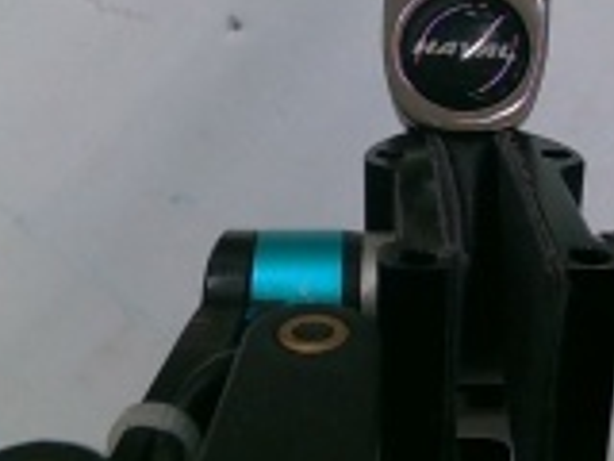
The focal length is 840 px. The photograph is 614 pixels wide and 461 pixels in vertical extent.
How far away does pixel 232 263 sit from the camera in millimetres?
89

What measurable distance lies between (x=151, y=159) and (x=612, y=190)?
5.75 inches

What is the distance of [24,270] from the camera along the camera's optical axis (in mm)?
271

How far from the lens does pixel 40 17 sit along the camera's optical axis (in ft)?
0.90

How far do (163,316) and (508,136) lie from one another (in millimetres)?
169

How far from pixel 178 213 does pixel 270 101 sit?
4.6cm

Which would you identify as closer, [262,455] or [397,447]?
[262,455]

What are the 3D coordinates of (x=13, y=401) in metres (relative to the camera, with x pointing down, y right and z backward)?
(0.052, -0.089, -0.269)

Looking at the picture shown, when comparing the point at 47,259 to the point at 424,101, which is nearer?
the point at 424,101

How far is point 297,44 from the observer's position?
10.51 inches

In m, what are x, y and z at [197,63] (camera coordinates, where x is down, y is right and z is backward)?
(-0.054, -0.035, -0.269)

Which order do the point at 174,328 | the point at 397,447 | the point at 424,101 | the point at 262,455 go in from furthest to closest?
the point at 174,328, the point at 424,101, the point at 397,447, the point at 262,455

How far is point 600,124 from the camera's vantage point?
0.26 meters

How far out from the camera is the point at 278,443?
0.06 m

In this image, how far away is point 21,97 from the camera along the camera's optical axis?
274 millimetres

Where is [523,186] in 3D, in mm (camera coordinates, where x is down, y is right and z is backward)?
(-5, 25, -96)

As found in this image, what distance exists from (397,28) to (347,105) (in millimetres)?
143

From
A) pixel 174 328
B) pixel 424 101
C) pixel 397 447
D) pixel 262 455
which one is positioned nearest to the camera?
pixel 262 455

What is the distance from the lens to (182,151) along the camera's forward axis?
0.880 ft

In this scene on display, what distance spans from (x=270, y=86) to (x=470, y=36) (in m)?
0.15

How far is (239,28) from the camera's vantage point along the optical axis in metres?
0.27

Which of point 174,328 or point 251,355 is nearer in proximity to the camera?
point 251,355

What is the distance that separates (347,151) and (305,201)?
0.068ft
